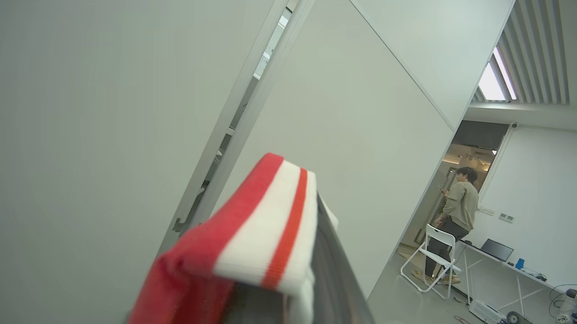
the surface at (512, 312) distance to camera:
78.9 in
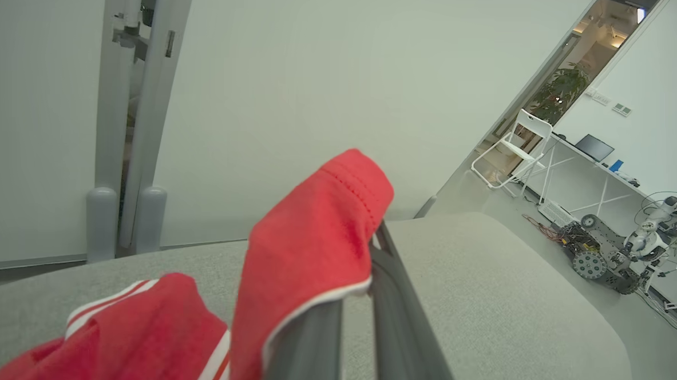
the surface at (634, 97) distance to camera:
97.8 in
